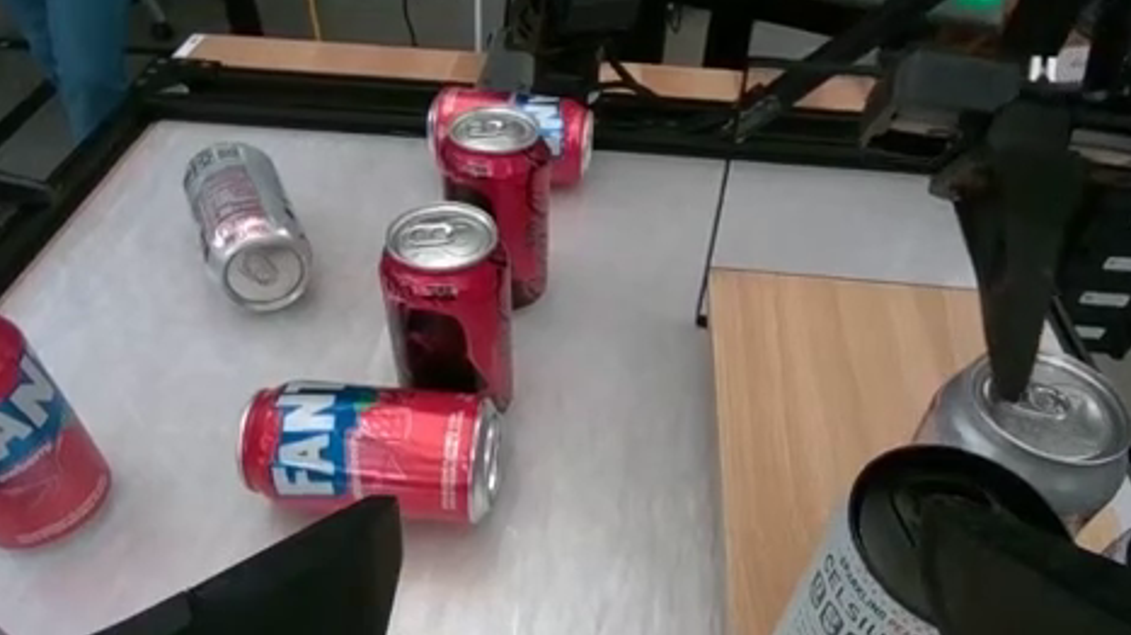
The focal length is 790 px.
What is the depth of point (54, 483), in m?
0.37
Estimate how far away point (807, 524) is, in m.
0.39
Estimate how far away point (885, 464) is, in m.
0.20
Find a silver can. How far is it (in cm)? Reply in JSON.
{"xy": [253, 236], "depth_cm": 47.8}
